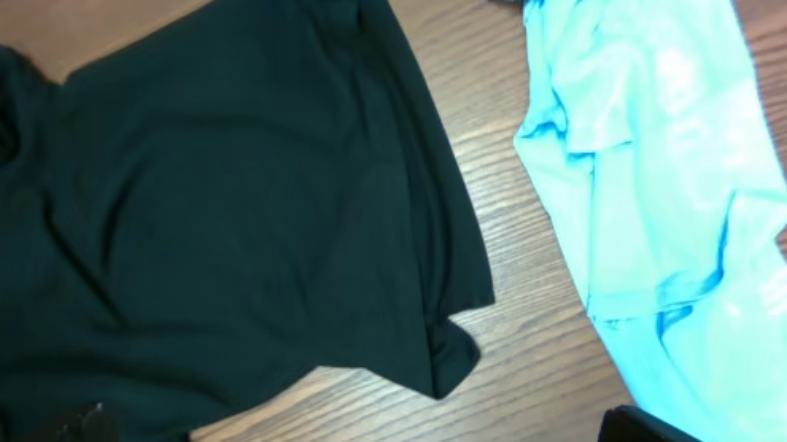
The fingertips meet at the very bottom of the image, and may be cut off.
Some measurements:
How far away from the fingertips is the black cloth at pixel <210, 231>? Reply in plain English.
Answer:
About 16.7 in from the black cloth at pixel <210, 231>.
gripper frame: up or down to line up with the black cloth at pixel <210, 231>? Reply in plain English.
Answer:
In the gripper's frame, the vertical direction toward the black cloth at pixel <210, 231> is down.
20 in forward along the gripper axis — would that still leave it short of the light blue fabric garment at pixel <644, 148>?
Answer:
No.
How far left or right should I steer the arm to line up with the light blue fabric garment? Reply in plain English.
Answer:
About 8.7 in to the right, I think.
